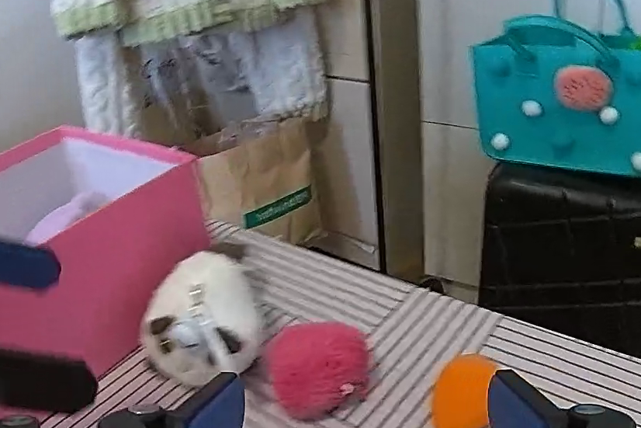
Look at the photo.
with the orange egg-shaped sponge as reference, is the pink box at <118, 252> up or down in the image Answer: up
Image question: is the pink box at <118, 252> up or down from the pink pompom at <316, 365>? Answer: up
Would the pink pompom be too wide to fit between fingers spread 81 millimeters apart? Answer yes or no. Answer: no
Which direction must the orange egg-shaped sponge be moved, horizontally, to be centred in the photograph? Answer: left
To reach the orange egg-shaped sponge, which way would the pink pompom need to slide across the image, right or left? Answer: right
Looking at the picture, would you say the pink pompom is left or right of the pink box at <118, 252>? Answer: right
